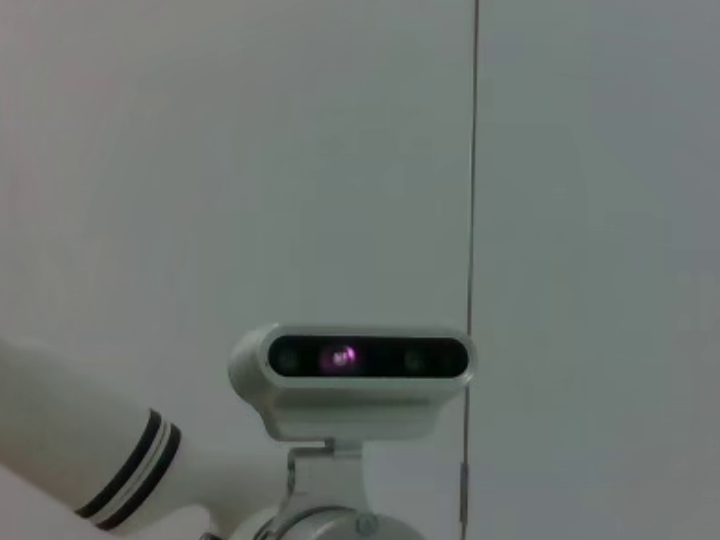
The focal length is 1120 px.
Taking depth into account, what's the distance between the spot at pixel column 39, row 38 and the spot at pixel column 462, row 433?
around 368 millimeters
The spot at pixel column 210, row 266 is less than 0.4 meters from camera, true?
no
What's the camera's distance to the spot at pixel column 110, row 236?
around 728 millimeters
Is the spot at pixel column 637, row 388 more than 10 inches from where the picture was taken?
yes
